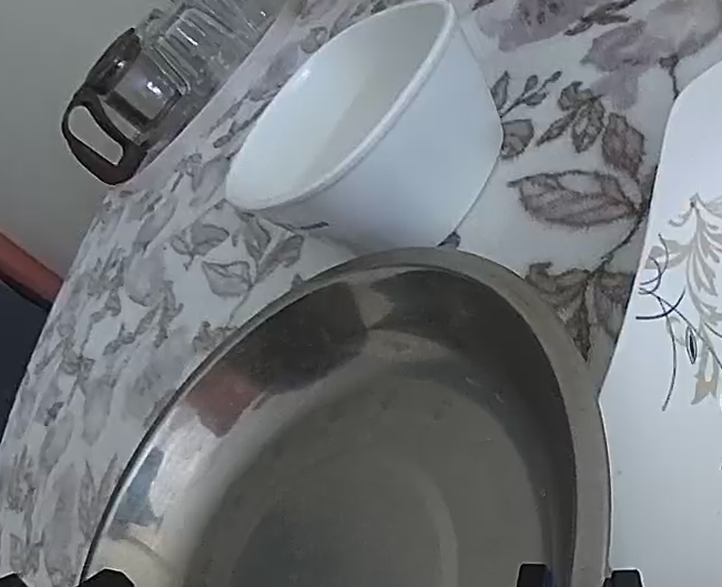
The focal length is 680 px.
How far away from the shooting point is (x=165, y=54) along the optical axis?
58.1 centimetres

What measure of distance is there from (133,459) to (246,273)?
0.133 m

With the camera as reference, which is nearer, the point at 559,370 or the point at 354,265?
the point at 559,370

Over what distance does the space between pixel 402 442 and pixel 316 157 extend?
16.4cm

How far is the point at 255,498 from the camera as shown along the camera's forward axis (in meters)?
0.250

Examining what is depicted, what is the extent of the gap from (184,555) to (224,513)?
2.6 centimetres

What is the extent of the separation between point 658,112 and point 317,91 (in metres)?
0.161

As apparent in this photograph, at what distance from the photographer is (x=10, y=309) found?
1.447 m

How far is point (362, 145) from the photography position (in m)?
0.226

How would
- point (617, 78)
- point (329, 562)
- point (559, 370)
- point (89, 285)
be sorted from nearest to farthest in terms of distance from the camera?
point (559, 370) < point (329, 562) < point (617, 78) < point (89, 285)

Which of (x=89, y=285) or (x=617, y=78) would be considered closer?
(x=617, y=78)

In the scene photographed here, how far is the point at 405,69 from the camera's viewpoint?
0.306 m

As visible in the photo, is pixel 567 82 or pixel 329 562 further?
pixel 567 82

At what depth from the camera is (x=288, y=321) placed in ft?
0.835

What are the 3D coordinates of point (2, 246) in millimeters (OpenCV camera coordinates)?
(-881, -144, 1493)

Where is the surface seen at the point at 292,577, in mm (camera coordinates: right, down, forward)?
(-27, 93, 216)

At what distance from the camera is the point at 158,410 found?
14.84 inches

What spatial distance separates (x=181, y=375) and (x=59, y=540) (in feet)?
0.520

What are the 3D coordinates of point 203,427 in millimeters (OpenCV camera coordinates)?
(-66, 51, 270)

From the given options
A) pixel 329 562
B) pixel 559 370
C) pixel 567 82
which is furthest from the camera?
pixel 567 82

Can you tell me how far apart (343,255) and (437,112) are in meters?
0.095

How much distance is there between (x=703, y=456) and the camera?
0.136m

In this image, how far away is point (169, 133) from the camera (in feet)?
2.160
